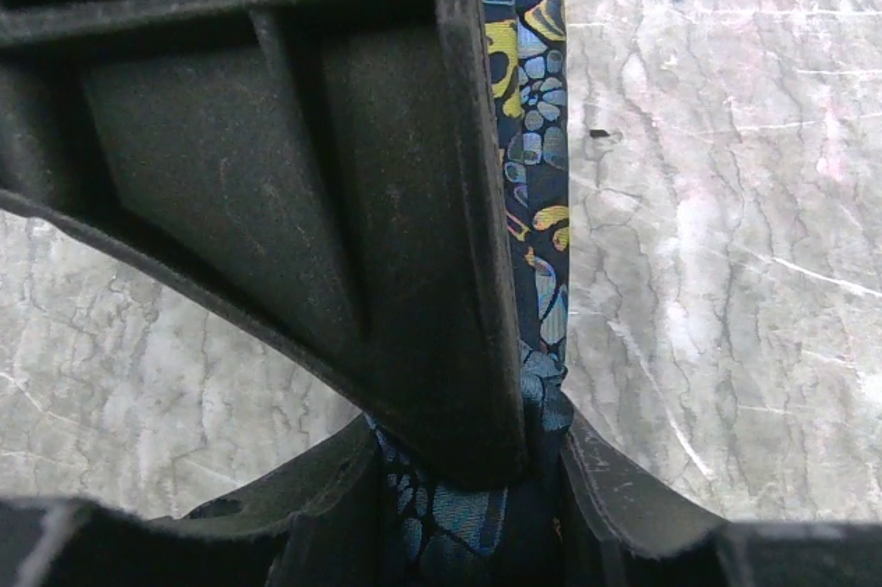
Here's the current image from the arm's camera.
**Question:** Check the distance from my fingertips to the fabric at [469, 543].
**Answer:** 1.8in.

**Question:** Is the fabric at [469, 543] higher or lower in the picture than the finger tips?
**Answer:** Lower.

